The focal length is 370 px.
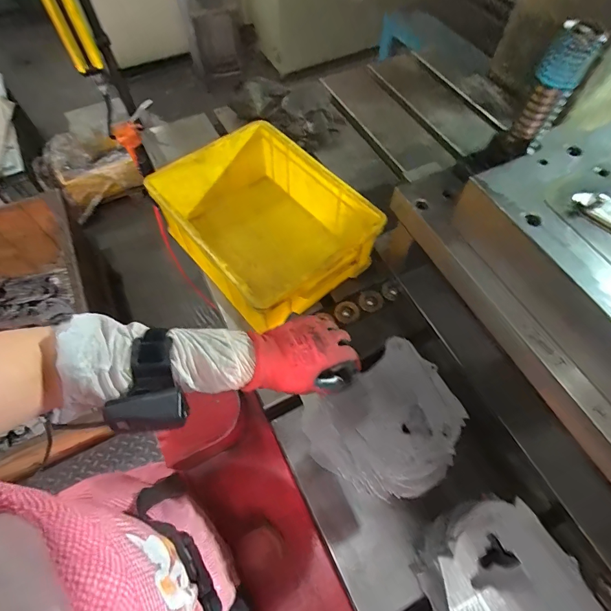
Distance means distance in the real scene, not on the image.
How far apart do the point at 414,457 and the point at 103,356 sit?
348 mm

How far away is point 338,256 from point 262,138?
0.33 metres

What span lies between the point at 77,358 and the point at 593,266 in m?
0.51

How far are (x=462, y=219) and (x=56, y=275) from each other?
2132 mm

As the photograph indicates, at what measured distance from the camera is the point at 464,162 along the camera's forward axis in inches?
21.41

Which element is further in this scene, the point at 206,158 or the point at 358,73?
the point at 358,73

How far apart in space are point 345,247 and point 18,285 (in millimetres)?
2128

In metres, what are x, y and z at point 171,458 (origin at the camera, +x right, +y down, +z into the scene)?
(-0.176, 0.202, 0.492)

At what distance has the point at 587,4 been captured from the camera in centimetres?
82.4

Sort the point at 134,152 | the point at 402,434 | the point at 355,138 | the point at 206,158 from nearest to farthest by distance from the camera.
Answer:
the point at 402,434 < the point at 206,158 < the point at 355,138 < the point at 134,152

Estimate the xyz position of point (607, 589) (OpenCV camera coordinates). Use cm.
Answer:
(38.8, 36.5, 47.9)

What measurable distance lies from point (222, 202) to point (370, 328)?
1.357 ft

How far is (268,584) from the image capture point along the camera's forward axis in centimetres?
46.7

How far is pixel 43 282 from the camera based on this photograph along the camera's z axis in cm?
199.7

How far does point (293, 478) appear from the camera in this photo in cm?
54.7

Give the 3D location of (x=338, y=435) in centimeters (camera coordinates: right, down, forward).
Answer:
(4.2, 16.8, 48.2)

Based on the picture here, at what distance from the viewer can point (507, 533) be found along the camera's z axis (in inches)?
15.16

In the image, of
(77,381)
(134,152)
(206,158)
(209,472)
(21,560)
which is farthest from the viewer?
(134,152)

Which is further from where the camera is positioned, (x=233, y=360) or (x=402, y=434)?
(x=402, y=434)

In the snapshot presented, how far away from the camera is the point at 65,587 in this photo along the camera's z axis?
7.02 inches

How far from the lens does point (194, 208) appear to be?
0.76 m

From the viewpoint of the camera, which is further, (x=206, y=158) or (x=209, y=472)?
(x=206, y=158)

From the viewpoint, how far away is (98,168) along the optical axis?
7.476ft
